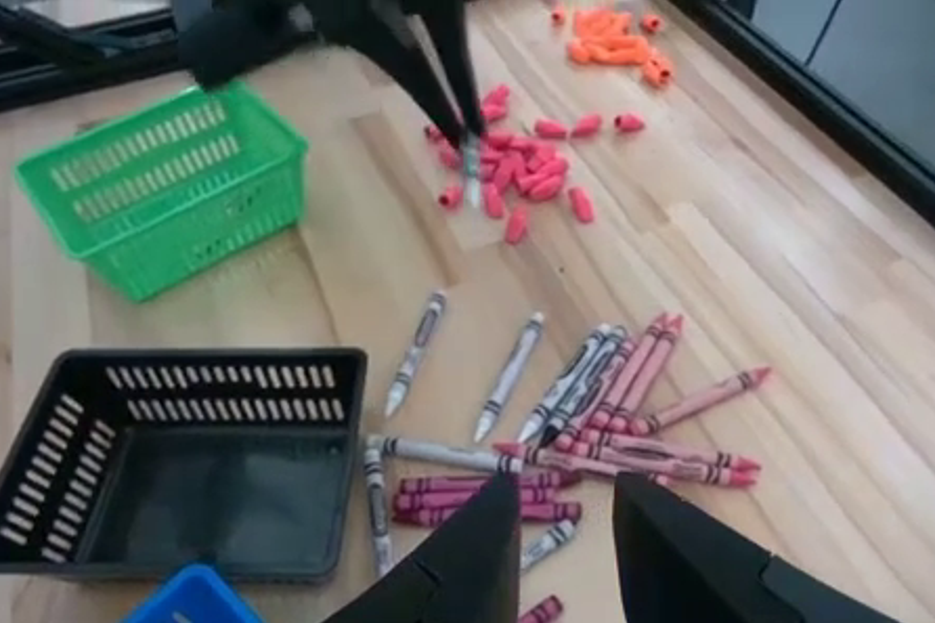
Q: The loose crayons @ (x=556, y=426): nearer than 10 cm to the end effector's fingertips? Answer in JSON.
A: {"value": false}
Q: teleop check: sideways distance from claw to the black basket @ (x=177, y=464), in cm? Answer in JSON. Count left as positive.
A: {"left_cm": 18.7}
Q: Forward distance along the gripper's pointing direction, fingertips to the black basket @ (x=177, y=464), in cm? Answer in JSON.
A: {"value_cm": 22.1}
